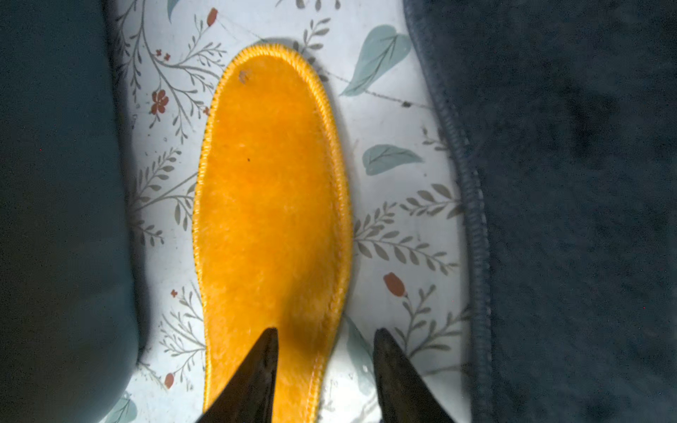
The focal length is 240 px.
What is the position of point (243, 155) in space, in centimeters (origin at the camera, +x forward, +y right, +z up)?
(11.0, -3.9, 2.3)

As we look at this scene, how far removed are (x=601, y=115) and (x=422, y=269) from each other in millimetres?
71

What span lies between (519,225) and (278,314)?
98 mm

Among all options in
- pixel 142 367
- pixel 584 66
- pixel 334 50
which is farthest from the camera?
pixel 142 367

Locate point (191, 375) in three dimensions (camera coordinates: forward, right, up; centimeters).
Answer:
(12.4, -7.1, -8.2)

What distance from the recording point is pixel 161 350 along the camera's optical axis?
0.130 m

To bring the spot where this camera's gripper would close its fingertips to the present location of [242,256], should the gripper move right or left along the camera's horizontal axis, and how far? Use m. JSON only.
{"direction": "left", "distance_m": 0.040}

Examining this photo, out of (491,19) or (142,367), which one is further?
(142,367)

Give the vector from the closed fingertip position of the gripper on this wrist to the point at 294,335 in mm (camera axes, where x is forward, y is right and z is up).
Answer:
(7, -15, -1)

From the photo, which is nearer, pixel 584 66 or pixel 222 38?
pixel 584 66

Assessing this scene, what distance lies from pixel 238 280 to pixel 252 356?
4.0cm

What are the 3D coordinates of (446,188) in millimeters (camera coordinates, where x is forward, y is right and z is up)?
(90, 45, 7)

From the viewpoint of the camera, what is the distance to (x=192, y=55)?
12.3 cm

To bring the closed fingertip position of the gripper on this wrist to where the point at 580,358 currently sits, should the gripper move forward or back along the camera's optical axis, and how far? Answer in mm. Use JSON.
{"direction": "back", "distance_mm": 19}

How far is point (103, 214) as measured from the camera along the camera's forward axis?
0.115m

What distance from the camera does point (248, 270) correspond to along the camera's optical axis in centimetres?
11.0

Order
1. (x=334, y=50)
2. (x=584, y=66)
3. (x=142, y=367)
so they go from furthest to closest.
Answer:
(x=142, y=367), (x=334, y=50), (x=584, y=66)

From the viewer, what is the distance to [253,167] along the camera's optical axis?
0.109m

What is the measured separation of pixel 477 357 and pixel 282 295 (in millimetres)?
78

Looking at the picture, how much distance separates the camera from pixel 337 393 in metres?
0.102

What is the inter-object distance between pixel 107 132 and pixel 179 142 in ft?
0.119

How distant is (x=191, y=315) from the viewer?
0.406 feet

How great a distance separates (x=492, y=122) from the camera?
82mm

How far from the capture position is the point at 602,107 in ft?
0.240

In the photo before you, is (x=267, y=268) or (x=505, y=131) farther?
(x=267, y=268)

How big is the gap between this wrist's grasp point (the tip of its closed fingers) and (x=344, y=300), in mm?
16

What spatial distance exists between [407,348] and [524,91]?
0.315ft
